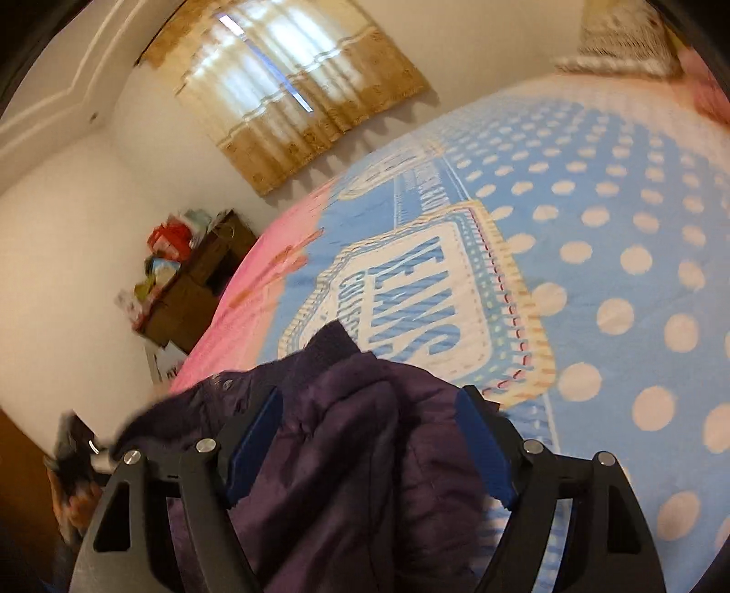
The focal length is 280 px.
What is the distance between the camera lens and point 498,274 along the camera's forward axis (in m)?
0.242

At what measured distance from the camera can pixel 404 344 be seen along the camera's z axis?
0.877 feet

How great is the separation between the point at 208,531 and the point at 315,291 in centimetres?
43.2

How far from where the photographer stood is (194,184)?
1938 millimetres

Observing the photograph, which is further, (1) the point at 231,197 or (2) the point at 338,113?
(1) the point at 231,197

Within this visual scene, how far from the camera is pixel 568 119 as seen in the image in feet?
1.136

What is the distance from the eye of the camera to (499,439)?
0.237ft

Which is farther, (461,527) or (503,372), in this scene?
(503,372)

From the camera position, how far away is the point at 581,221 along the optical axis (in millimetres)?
211

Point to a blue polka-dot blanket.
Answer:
(616, 255)

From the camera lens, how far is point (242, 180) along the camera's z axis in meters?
1.944

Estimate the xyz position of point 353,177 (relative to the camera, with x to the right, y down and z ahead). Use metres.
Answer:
(-0.050, -0.488, 0.907)

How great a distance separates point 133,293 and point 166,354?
1.672 feet

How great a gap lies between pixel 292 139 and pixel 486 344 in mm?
2028

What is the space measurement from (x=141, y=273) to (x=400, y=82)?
2382 mm

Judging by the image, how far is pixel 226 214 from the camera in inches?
80.13

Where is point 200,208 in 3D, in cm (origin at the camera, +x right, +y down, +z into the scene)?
(-153.3, -97.5, 209.9)

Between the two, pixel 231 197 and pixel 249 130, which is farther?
pixel 231 197
